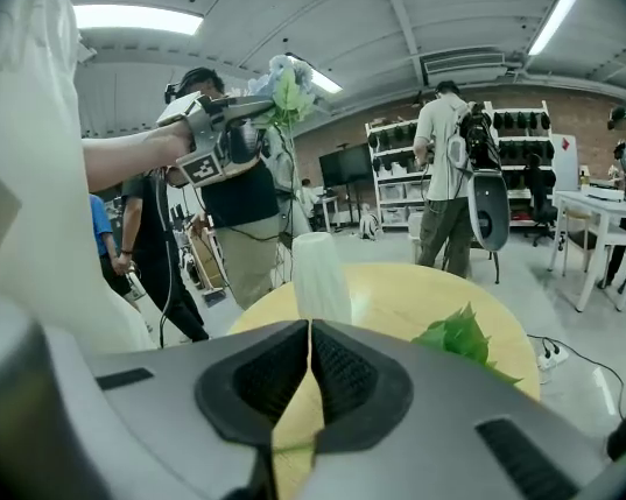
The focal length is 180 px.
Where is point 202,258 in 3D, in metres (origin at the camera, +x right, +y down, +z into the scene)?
(-1.322, 0.114, 1.912)

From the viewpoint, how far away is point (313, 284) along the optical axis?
198 mm

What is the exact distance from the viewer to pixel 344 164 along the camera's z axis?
3.34 m

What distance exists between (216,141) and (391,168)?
10.196 ft

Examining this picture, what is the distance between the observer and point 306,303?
0.687 feet

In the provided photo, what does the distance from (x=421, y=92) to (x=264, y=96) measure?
3398mm

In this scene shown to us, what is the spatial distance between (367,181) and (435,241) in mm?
2517

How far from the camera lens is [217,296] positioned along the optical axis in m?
1.96

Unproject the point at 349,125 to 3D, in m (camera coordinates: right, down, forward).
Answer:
(0.784, -2.672, 3.215)

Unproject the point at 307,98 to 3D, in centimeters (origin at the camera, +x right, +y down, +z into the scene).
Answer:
(-1.0, -25.4, 23.6)

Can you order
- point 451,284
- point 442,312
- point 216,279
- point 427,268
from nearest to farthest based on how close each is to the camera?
point 442,312 → point 451,284 → point 427,268 → point 216,279

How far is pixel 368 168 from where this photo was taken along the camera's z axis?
122.15 inches

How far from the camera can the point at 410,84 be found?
2.24m

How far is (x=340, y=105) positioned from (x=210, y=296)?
4.30 meters

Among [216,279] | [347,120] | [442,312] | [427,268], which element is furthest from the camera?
[347,120]

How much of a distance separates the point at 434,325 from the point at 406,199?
10.056ft

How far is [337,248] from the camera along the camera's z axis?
113.91 inches

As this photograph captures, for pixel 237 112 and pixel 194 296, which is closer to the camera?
pixel 237 112

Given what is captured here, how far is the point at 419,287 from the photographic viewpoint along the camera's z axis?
1.291 ft

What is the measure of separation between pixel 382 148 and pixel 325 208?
162.5cm

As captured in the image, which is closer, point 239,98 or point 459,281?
point 239,98

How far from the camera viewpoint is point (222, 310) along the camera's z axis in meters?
1.74
